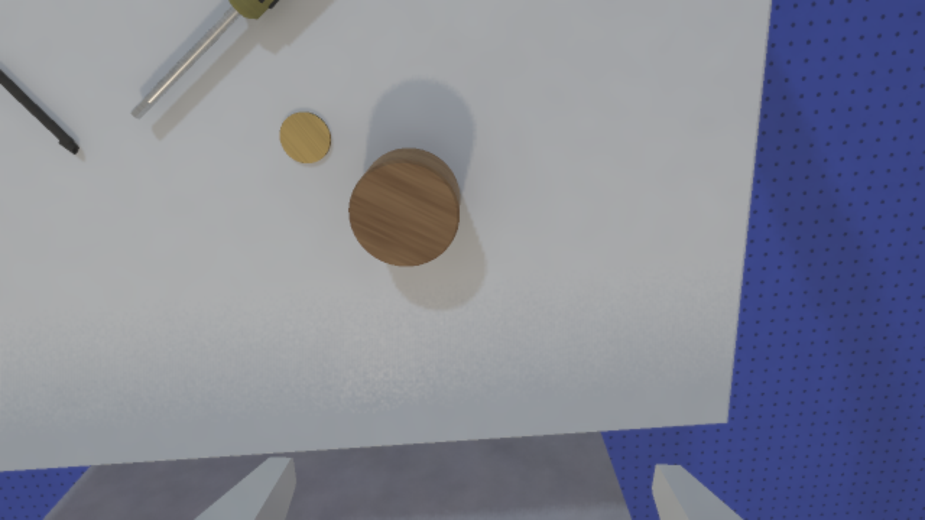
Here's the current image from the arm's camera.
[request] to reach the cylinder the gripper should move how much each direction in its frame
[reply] left: 30 mm, up: 32 mm, forward: 117 mm
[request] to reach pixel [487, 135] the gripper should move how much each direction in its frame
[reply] right: 5 mm, up: 57 mm, forward: 150 mm
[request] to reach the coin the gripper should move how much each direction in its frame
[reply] left: 77 mm, up: 56 mm, forward: 146 mm
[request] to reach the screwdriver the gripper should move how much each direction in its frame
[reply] left: 114 mm, up: 94 mm, forward: 137 mm
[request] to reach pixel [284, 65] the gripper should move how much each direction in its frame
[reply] left: 84 mm, up: 87 mm, forward: 148 mm
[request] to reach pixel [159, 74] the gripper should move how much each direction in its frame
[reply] left: 140 mm, up: 83 mm, forward: 147 mm
